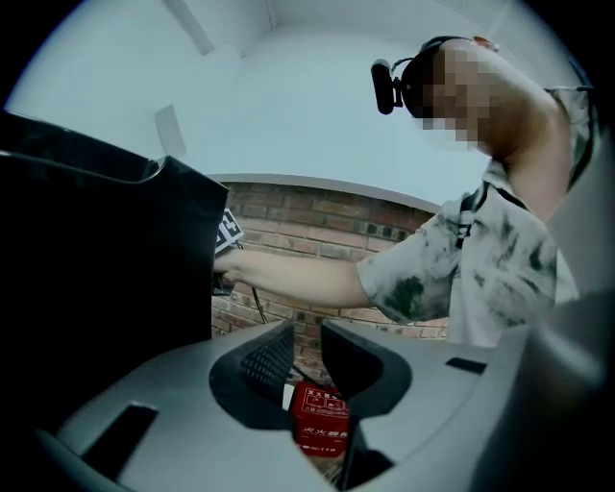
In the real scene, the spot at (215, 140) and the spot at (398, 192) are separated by 73.9cm, point to point.
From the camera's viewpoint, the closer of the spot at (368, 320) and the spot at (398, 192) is the spot at (398, 192).
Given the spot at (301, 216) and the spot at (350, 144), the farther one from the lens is the spot at (301, 216).
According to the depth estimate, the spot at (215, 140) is 47.4cm from the camera.
